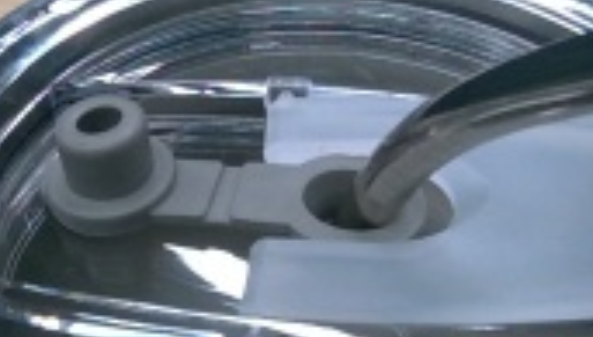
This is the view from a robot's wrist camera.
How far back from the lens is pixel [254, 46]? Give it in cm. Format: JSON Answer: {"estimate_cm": 12.7}
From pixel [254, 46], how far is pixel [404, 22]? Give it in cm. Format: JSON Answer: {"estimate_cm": 2.5}
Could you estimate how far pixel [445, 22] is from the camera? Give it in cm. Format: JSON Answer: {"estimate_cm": 12.8}
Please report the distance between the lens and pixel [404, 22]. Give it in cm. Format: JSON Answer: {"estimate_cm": 12.8}
